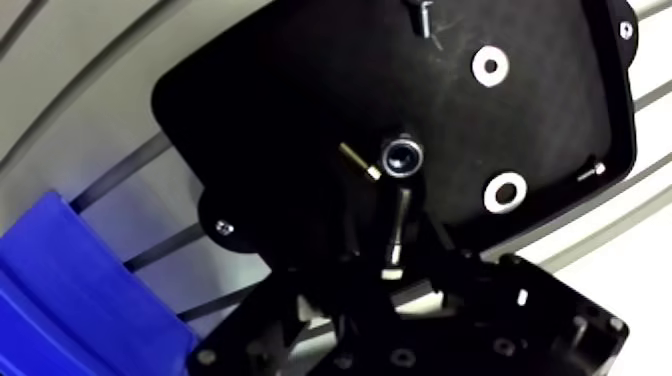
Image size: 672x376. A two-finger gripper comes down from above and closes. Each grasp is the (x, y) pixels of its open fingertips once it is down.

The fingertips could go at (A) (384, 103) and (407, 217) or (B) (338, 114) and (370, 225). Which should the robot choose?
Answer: A

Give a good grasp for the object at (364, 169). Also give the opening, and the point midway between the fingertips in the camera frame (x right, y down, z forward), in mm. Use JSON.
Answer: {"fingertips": [[349, 105], [416, 210]], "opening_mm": 62, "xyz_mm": [29, -14, 170]}

